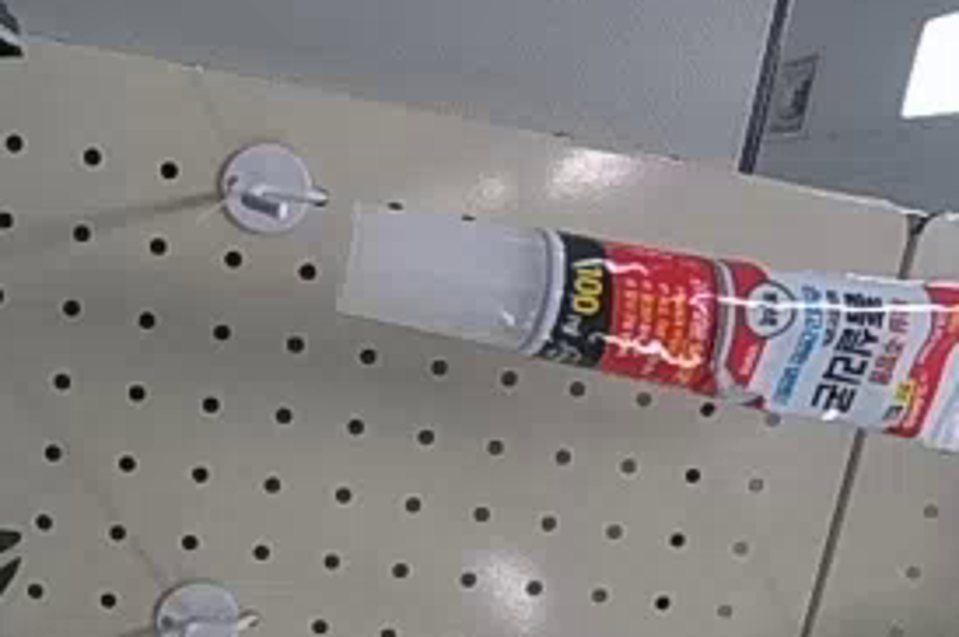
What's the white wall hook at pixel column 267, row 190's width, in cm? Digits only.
3.5

